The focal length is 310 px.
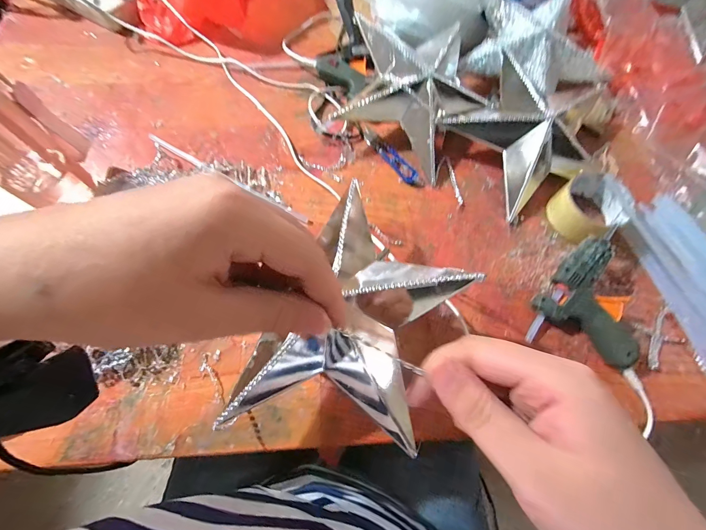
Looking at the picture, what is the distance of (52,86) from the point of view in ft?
1.592

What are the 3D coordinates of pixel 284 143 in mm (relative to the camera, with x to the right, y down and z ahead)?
(-100, -177, 459)

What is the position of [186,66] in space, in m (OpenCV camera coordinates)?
(-0.277, -0.329, 0.523)

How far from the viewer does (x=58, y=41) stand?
0.537 m

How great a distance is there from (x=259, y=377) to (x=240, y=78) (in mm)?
478

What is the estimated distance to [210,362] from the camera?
1.111ft

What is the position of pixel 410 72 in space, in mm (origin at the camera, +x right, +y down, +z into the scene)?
(77, -257, 421)

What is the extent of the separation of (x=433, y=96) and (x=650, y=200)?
1.068ft

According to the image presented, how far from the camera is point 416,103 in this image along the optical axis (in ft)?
1.399

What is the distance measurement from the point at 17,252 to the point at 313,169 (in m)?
0.374

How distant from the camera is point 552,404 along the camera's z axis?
12.9 centimetres

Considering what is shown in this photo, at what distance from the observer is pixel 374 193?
16.87 inches

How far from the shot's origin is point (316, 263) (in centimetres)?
14.1

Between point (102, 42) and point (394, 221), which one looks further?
point (102, 42)

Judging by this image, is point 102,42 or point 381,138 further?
point 102,42

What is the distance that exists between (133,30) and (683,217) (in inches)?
34.60

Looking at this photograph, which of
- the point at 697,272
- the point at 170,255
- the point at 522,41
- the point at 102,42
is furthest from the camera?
the point at 102,42

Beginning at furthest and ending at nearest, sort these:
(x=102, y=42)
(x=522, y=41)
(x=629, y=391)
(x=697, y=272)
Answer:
(x=102, y=42), (x=522, y=41), (x=697, y=272), (x=629, y=391)

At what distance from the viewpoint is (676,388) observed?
34.2 centimetres

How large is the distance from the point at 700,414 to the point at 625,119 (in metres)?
0.422

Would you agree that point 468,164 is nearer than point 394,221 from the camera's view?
No

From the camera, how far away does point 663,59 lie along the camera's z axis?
0.486 metres
